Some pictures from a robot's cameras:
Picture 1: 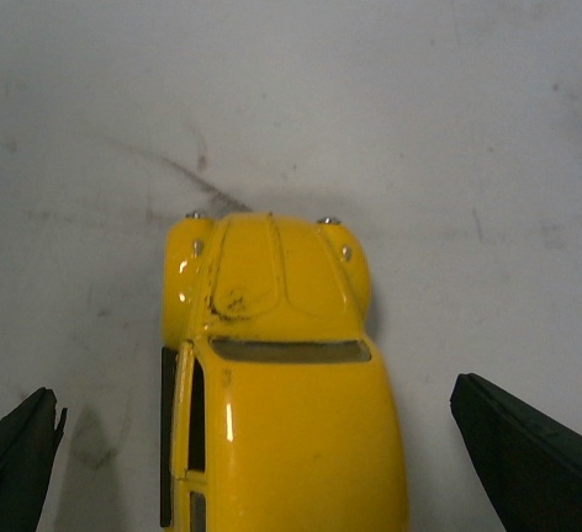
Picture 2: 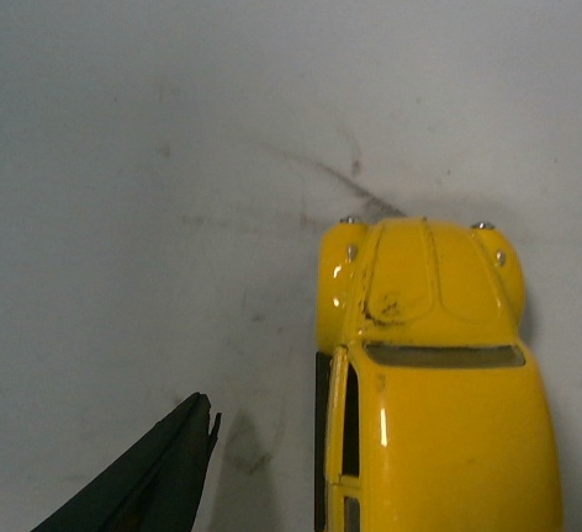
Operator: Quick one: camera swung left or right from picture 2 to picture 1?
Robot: right
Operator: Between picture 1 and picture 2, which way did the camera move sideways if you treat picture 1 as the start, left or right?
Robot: left
